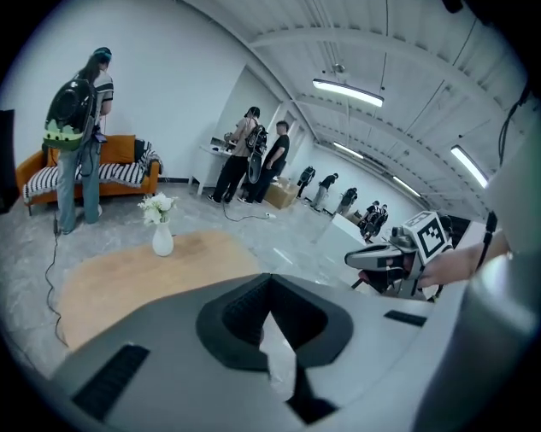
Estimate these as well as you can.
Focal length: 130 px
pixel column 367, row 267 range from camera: 0.2 m
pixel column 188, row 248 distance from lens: 0.6 m
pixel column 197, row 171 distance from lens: 2.0 m
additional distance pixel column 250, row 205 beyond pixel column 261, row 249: 1.0 m
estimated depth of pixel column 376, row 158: 3.4 m
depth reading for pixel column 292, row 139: 4.2 m
